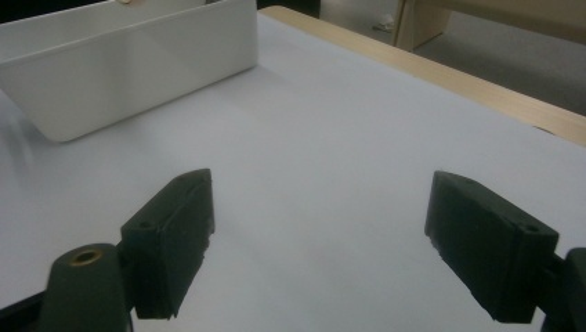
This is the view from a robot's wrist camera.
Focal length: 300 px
Input: From the viewpoint of this shot, is the spot at pixel column 478, row 50 under 0.8m away? Answer in JSON.
Output: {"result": false}
Input: Is distance camera to the spot at pixel column 442, row 26 smaller than 4m? Answer in JSON.
Output: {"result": true}
Input: In terms of distance to the camera, which is greater: the spot at pixel column 173, row 273 or the spot at pixel column 384, row 35? Answer in JSON.
Output: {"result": "spot at pixel column 384, row 35"}
Input: quick q: the spot at pixel column 286, row 74 under 0.5m from the cam? Answer in JSON.
Output: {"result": true}
Input: Depth of the spot at pixel column 553, row 125 from the viewer (metres)? Answer in JSON.
Output: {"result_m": 0.347}
Input: How far does the spot at pixel column 286, row 74 sit from the spot at pixel column 553, row 125 (metres)? Answer in JSON.
Output: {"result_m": 0.325}
Input: How far into the scene is the spot at pixel column 538, row 108, counting from the camera (metres)? Answer in JSON.
Output: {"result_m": 0.372}
Input: How much distance lies between the spot at pixel column 442, row 26 and the spot at pixel column 538, row 108, point to point (metres)? Answer in JSON.
Output: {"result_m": 2.008}
